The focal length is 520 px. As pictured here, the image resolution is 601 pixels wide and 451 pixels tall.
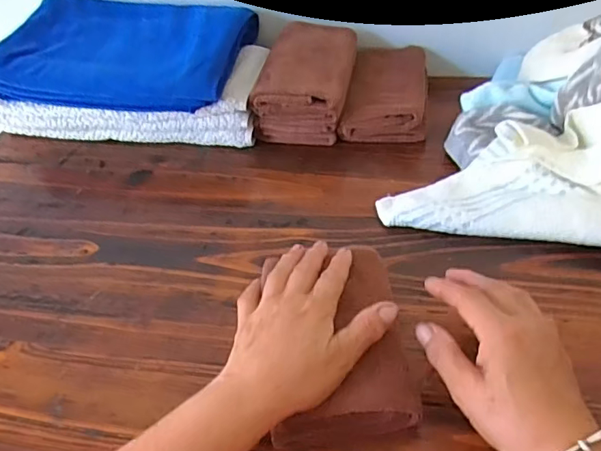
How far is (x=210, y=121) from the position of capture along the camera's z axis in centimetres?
60.4

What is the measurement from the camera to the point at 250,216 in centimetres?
54.5

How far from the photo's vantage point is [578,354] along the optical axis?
1.291 feet

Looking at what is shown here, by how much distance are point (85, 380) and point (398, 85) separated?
454mm

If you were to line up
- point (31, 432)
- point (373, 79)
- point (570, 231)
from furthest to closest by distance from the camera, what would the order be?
1. point (373, 79)
2. point (570, 231)
3. point (31, 432)

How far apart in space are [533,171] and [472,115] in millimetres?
96

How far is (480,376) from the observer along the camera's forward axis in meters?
0.32

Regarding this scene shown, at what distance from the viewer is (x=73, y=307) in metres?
0.48

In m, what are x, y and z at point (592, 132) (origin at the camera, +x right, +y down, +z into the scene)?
(0.271, -0.086, 0.485)

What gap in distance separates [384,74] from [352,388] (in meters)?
0.41

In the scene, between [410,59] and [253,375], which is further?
[410,59]

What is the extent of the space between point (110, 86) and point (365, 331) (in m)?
0.41

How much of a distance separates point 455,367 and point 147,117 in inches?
18.06

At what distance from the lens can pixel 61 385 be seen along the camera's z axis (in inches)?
16.57

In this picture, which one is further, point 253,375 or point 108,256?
point 108,256

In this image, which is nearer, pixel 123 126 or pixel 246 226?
pixel 246 226

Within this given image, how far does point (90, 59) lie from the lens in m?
0.61

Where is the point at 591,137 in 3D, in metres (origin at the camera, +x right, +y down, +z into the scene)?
(0.272, -0.083, 0.487)

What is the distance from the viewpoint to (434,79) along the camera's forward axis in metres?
0.69

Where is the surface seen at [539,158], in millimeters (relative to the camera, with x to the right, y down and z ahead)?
(230, -64, 501)

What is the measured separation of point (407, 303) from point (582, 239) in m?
0.17

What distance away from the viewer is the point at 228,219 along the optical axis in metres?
0.54

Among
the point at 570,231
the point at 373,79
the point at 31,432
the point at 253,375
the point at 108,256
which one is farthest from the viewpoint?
the point at 373,79
